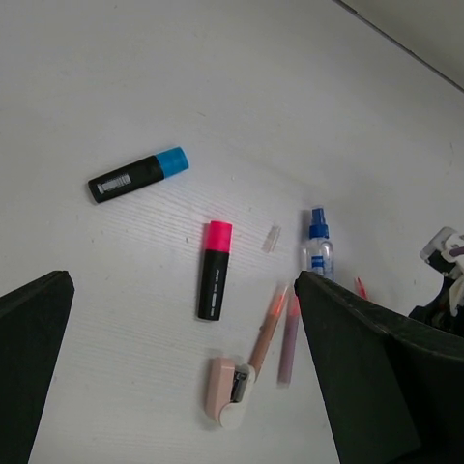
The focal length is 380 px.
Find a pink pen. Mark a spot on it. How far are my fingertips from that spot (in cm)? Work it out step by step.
Where the fingertips would meet: at (184, 278), depth ≈ 14.9 cm
Pink pen: at (285, 371), depth ≈ 42.8 cm
Ahead = object depth - fingertip depth = 42.8 - 14.9 = 27.9 cm
Right of the fingertips ≈ 10.4 cm
Down from the fingertips ≈ 13.6 cm
Distance = √(ahead² + right² + down²) = √(27.9² + 10.4² + 13.6²) = 32.7 cm
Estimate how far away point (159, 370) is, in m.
0.374
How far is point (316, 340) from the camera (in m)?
0.129
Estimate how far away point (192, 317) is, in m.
0.396
